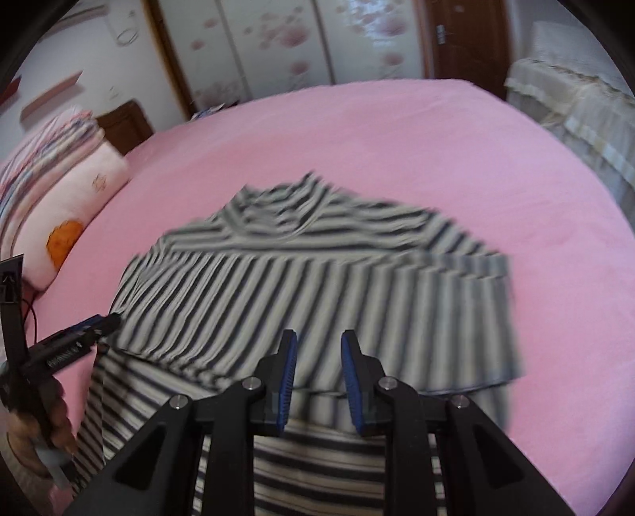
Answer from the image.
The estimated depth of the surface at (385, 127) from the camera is 42.6cm.
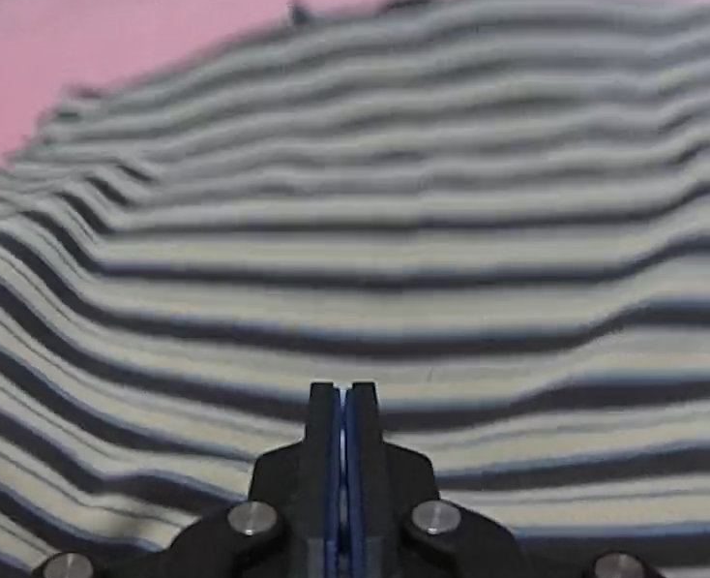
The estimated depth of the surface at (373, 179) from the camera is 18.4cm.
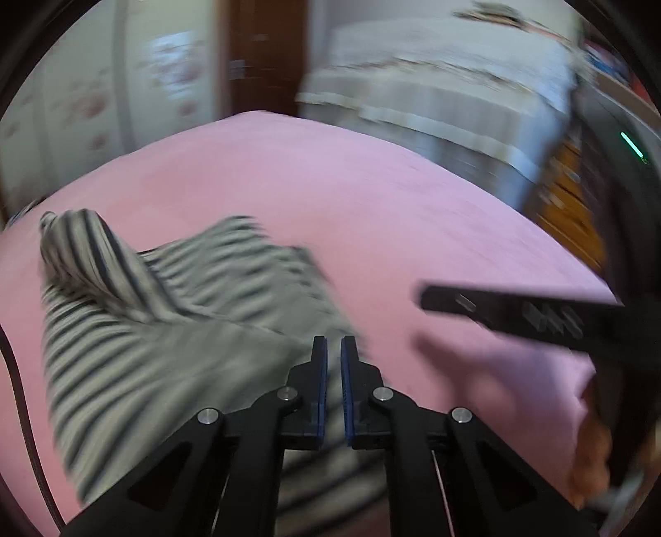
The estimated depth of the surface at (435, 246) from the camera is 21.1cm.
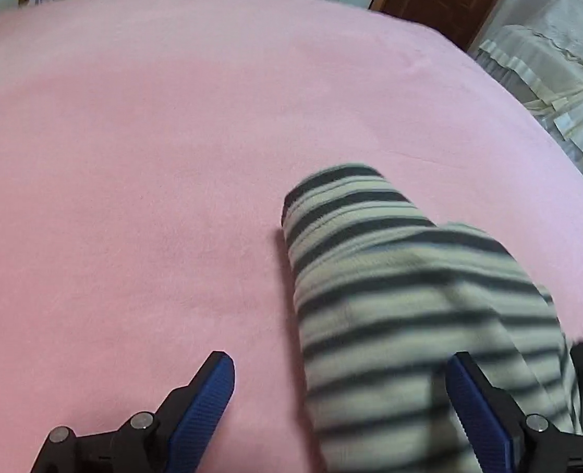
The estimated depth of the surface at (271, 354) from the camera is 13.6cm.
